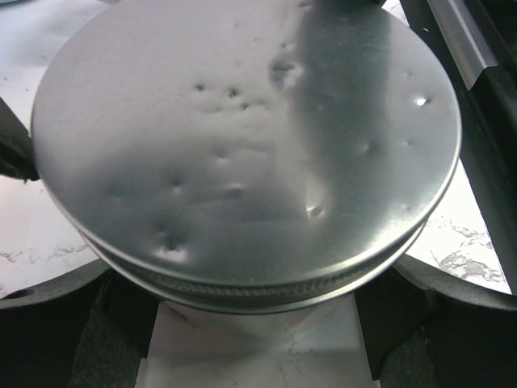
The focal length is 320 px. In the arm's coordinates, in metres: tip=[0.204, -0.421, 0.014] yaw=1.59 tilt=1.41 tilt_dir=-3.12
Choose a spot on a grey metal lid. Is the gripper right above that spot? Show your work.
Grey metal lid: pixel (229, 143)
Spot straight below the gripper: (259, 234)
Error right in the picture ≈ 0.001 m
Error up in the picture ≈ -0.021 m, after correcting for the viewing angle (in raw pixels, the point is above the landing spot)
Picture right, in the arm's axes = (cos(yaw), sin(yaw)) = (cos(1.59), sin(1.59)) = (-0.019, 1.000)
Picture up, in the arm's axes = (-sin(yaw), cos(yaw)) = (-1.000, -0.019)
Move = error right × picture right + error up × picture up = 0.001 × (-0.019, 1.000) + (-0.021) × (-1.000, -0.019) = (0.021, 0.001) m
New position = tip + move = (0.204, -0.421) + (0.021, 0.001) = (0.225, -0.420) m
Distance to move = √(0.021² + 0.001²) = 0.021 m
Lined up (within 0.02 m)? 0.021 ≥ 0.02, so no
